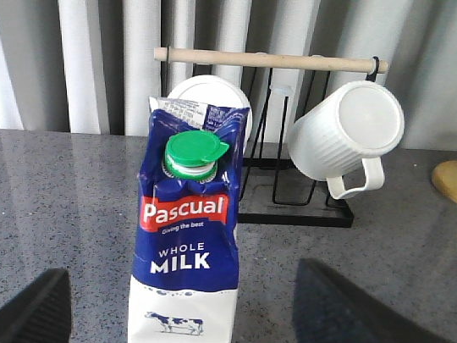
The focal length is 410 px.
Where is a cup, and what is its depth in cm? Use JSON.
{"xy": [355, 126], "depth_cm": 38.4}
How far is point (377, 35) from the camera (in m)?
0.559
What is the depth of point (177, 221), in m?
0.230
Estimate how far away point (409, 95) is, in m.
0.643
